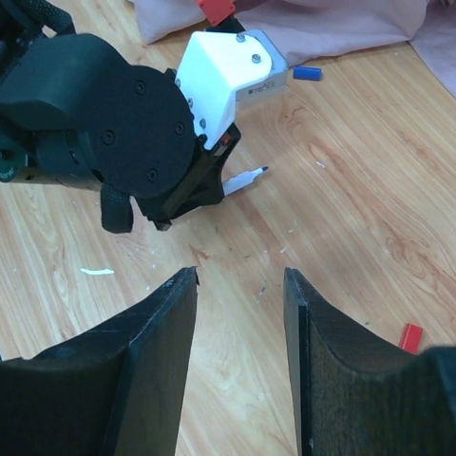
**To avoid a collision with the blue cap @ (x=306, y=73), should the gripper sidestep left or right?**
left

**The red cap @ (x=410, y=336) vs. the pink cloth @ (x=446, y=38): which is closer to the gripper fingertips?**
the red cap

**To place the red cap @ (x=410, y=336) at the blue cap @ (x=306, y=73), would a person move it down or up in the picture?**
up

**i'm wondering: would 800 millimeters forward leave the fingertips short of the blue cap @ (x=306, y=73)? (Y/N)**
N

